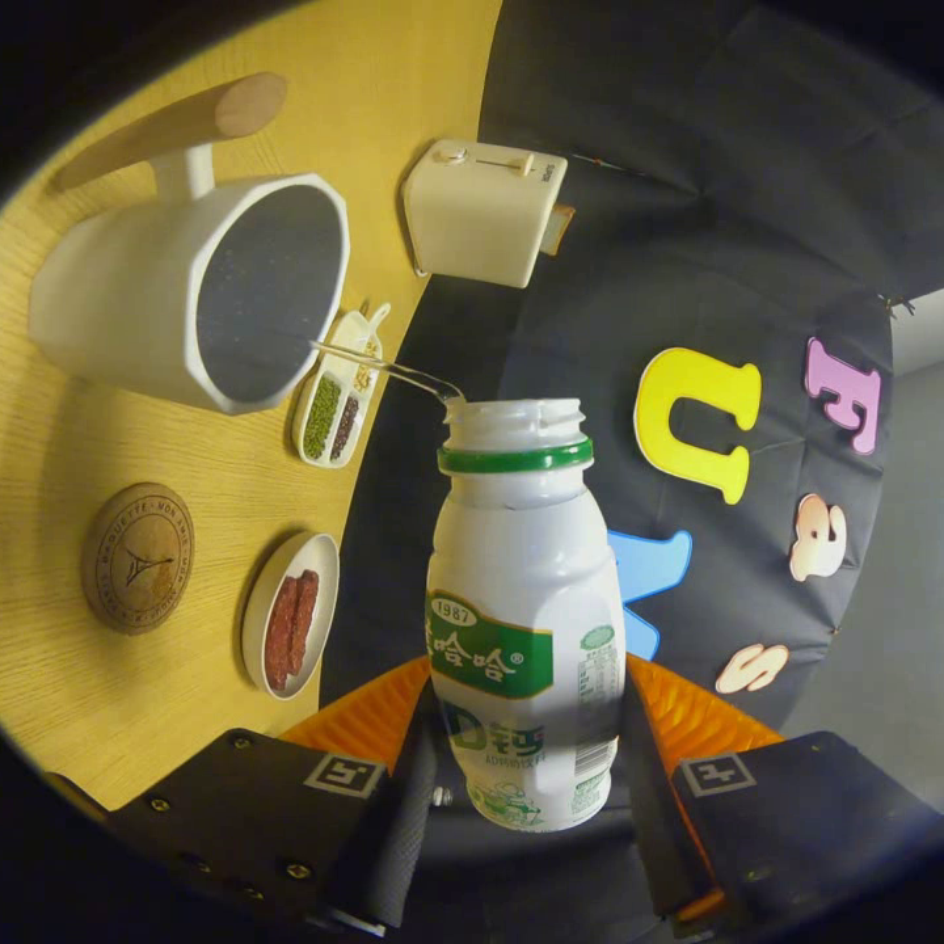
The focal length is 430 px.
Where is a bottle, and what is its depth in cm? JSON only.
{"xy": [523, 624], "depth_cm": 8.6}
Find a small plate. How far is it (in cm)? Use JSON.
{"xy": [308, 552], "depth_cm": 35.0}
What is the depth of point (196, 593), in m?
0.200
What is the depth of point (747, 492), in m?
0.654
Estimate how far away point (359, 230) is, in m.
0.277
